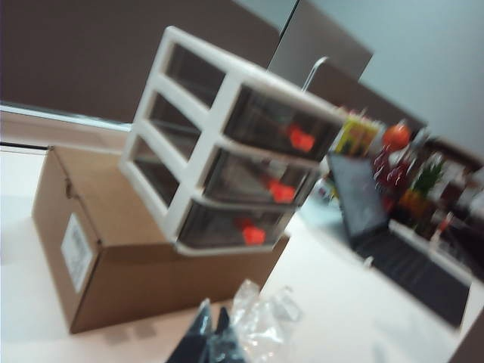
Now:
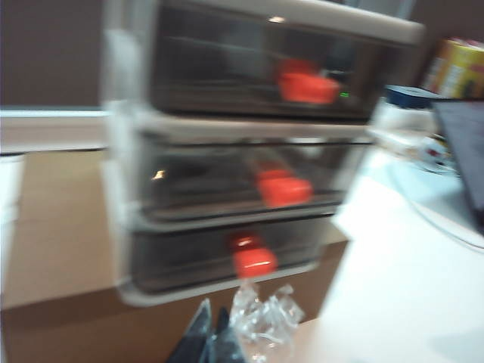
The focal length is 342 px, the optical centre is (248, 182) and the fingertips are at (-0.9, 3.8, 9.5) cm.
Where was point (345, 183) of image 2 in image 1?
[301, 196]
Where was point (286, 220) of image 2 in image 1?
[270, 213]
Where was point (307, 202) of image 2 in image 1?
[291, 201]
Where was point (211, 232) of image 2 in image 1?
[236, 213]
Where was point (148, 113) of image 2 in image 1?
[226, 139]
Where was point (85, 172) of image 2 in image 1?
[108, 168]
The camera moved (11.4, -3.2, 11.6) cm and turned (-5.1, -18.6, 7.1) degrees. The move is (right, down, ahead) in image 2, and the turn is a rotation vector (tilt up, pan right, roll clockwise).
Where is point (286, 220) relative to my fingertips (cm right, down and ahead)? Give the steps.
In image 1: (270, 213)
Lens distortion: small
Corrected for the turn = (270, 213) rotated by (5.1, 18.6, -7.1) degrees = (390, 173)
Disparity in x = 390 − 286 = 104 px
Pixels from centre = 390 − 248 = 142 px
Depth = (focal length × move right − pixels from centre × move ahead) / disparity = (342 × 11.4 − 142 × 11.6) / 104 = (3898.8 − 1647.2) / 104 = 2251.6 / 104 = 21.6 cm
Right of the camera = (x − centre x) × depth / focal length = (286 − 248) × 21.6 / 342 = 2.4 cm
Down from the camera = (y − centre y) × depth / focal length = (220 − 182) × 21.6 / 342 = 2.4 cm
From the fingertips = (right, down, depth) − fingertips = (2.4, 2.4, 21.6) − (-0.9, 3.8, 9.5) = (3.3, -1.4, 12.1) cm
Is that point where the fingertips would close? no
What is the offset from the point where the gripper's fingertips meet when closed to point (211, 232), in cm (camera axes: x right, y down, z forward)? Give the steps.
In image 1: (236, 213)
Lens distortion: small
Corrected for the turn = (236, 213) rotated by (5.1, 18.6, -7.1) degrees = (352, 177)
Disparity in x = 352 − 211 = 141 px
Pixels from centre = 352 − 248 = 104 px
Depth = (focal length × move right − pixels from centre × move ahead) / disparity = (342 × 11.4 − 104 × 11.6) / 141 = (3898.8 − 1206.4) / 141 = 2692.4 / 141 = 19.1 cm
Right of the camera = (x − centre x) × depth / focal length = (211 − 248) × 19.1 / 342 = -2.1 cm
Down from the camera = (y − centre y) × depth / focal length = (232 − 182) × 19.1 / 342 = 2.8 cm
From the fingertips = (right, down, depth) − fingertips = (-2.1, 2.8, 19.1) − (-0.9, 3.8, 9.5) = (-1.2, -1.0, 9.6) cm
Is that point where the fingertips would close? no
